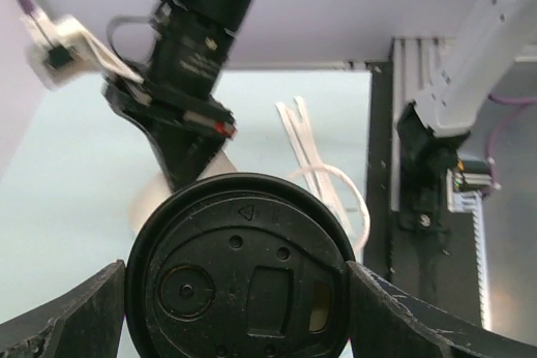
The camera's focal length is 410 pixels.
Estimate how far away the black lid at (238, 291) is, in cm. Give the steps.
Actual size ≈ 7.8 cm
Edges: (126, 286), (348, 297)
Size in the image = √((348 − 126)² + (297 − 286)²) = 222 px
Distance = focal length × actual size / size in the image = 410 × 7.8 / 222 = 14.4 cm
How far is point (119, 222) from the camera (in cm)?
70.8
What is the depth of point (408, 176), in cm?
62.4
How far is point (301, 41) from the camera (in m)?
0.82
